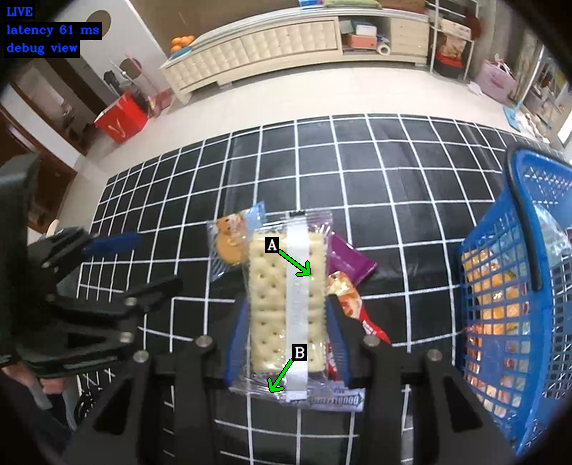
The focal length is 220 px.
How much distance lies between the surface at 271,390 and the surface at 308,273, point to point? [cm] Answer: Approx. 7.4 centimetres.
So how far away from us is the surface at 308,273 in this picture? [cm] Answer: Approx. 11.5 centimetres.
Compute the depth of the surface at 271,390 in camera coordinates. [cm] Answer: Approx. 10.7 centimetres.
